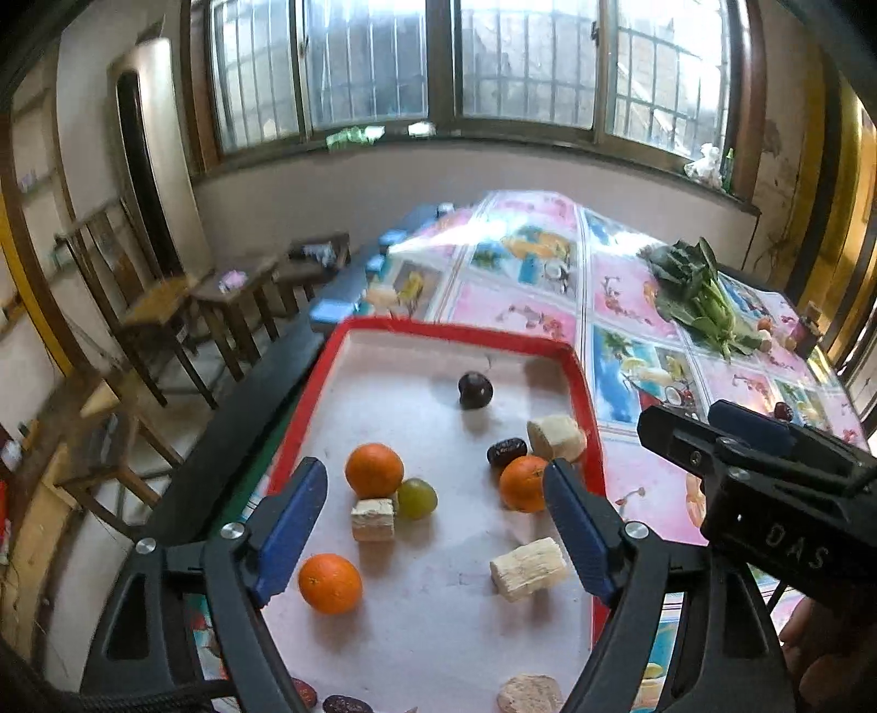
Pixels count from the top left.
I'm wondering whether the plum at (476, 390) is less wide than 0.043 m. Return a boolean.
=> True
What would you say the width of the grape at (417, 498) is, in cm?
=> Approx. 2.4 cm
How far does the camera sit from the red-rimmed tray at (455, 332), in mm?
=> Approx. 267 mm
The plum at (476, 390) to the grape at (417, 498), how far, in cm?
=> Approx. 8.7 cm
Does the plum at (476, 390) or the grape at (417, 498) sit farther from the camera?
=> The plum
